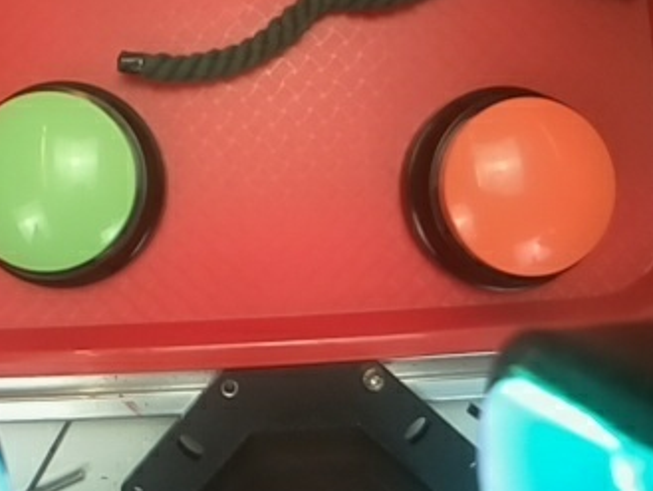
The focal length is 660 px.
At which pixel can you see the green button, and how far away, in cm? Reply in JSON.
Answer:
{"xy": [50, 187], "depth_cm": 23.8}

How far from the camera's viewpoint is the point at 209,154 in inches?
11.08

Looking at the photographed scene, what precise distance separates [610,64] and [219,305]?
0.21 m

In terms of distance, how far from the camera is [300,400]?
0.883 ft

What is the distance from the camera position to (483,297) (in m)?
0.30

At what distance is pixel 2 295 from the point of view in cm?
27.1

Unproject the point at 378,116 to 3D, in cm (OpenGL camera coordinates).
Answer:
(2.3, 5.7, -29.1)

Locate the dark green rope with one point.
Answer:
(388, 4)

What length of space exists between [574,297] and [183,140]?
7.36 inches

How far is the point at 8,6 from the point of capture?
0.884 ft

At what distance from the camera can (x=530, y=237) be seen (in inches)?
10.33

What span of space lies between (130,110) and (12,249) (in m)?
0.08

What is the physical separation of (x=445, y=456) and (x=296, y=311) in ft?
0.27

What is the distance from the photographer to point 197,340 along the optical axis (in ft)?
0.90

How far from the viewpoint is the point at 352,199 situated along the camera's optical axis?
29.0cm

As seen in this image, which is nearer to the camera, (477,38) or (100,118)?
(100,118)

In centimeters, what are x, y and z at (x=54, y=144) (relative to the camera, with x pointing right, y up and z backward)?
(-10.3, 3.8, -23.8)

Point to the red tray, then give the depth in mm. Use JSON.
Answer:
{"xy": [247, 315], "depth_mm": 285}
